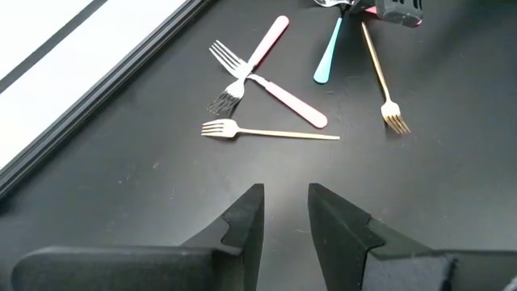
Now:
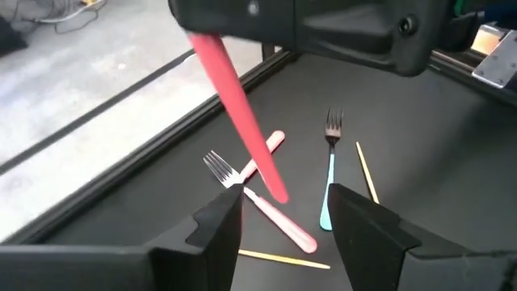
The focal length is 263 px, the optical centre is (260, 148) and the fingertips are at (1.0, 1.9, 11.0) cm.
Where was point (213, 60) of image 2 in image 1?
out of view
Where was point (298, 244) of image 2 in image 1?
[310, 121]
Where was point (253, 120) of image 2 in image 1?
out of view
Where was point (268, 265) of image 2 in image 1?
[284, 141]
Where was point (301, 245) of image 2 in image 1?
[313, 122]
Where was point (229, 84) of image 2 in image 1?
out of view
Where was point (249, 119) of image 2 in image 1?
out of view
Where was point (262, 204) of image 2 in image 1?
[273, 88]
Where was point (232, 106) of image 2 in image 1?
out of view
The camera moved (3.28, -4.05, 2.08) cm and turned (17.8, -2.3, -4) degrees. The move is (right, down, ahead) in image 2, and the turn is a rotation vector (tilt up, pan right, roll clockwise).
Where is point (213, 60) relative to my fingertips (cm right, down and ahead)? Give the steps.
In image 1: out of view, so can't triangulate
Estimated depth ≈ 8.6 cm
Right of the camera = (x - centre x) × depth / focal length = (213 - 260) × 8.6 / 263 = -1.5 cm
Down from the camera = (y - centre y) × depth / focal length = (60 - 148) × 8.6 / 263 = -2.9 cm
From the fingertips = (right, down, depth) - fingertips = (-1.5, -2.9, 8.6) - (1.0, 1.9, 11.0) = (-2.5, -4.8, -2.4) cm
Would the fingertips close on that exact spot? no
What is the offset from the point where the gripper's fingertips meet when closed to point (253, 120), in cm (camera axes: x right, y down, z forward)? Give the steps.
In image 1: out of view, so can't triangulate
Estimated depth ≈ 10.4 cm
Right of the camera = (x - centre x) × depth / focal length = (253 - 260) × 10.4 / 263 = -0.3 cm
Down from the camera = (y - centre y) × depth / focal length = (120 - 148) × 10.4 / 263 = -1.1 cm
From the fingertips = (right, down, depth) - fingertips = (-0.3, -1.1, 10.4) - (1.0, 1.9, 11.0) = (-1.3, -3.0, -0.6) cm
Would the fingertips close on that exact spot? no
